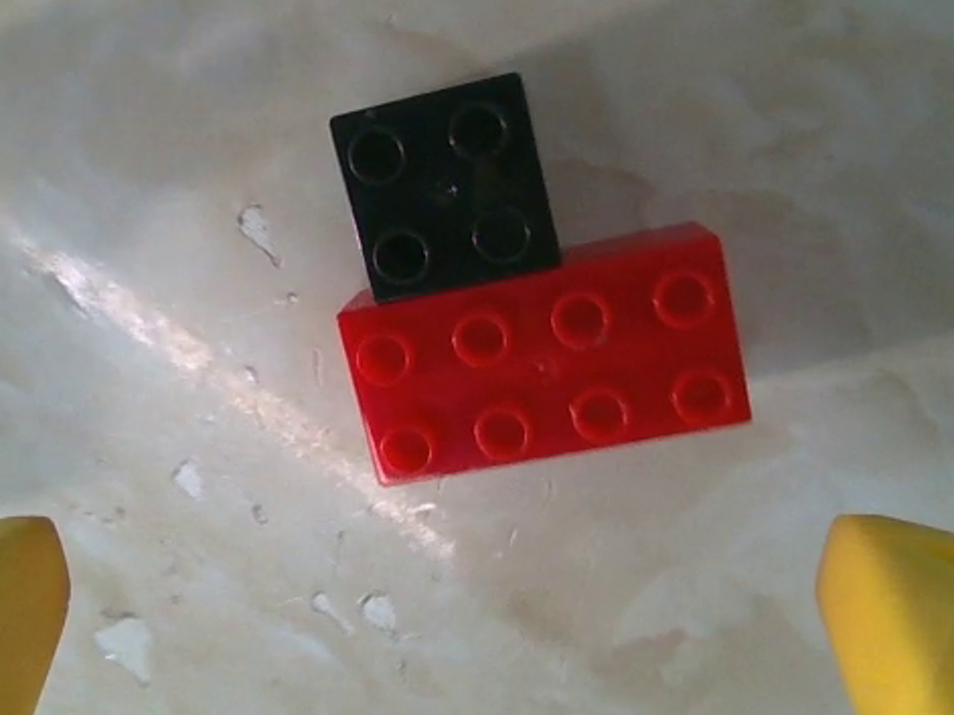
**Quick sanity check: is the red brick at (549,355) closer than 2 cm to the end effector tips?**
no

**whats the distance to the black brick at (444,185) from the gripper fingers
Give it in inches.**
2 in

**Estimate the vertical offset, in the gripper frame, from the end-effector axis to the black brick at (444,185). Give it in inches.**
1 in up

